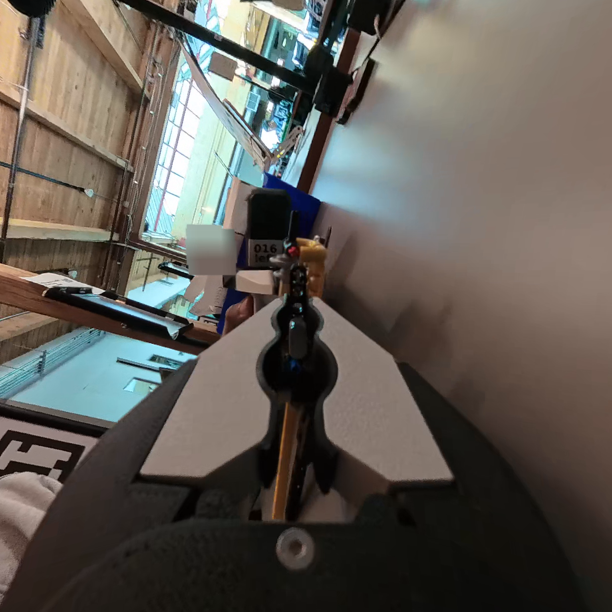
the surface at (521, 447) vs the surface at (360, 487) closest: The surface at (360, 487).
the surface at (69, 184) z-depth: 4.506 m.
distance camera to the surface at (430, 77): 0.254 m.
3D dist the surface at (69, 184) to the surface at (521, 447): 5.791 m.
